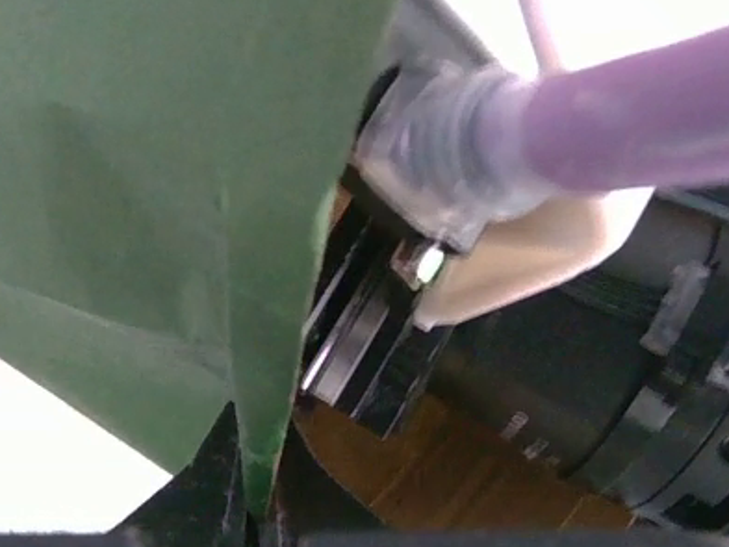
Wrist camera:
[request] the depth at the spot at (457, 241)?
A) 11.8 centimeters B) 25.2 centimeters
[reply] A) 11.8 centimeters
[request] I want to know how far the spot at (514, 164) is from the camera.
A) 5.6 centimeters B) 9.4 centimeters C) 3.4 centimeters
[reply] B) 9.4 centimeters
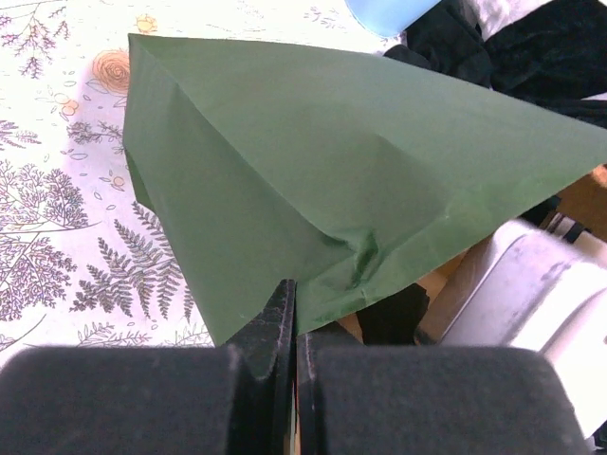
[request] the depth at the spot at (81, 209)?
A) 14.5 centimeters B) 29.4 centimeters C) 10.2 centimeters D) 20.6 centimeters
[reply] B) 29.4 centimeters
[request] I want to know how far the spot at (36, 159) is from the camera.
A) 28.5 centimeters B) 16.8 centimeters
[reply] A) 28.5 centimeters
